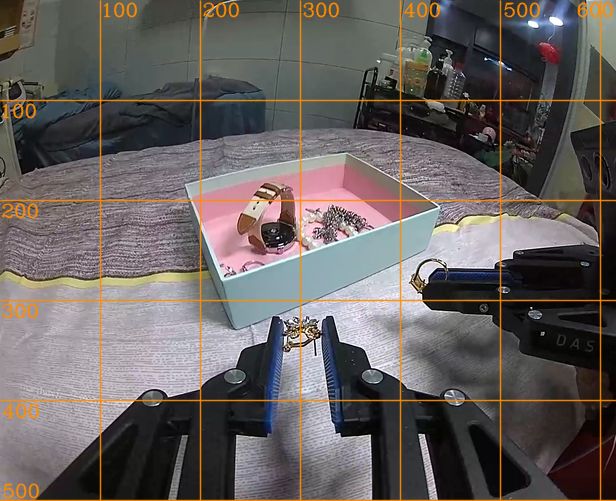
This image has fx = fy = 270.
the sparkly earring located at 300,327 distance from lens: 12.7 cm.
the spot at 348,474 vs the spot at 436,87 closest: The spot at 348,474.
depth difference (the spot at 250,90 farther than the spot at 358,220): 80.2 cm.
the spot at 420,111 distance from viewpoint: 75.7 cm.
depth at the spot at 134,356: 14.2 cm.
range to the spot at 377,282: 21.8 cm.
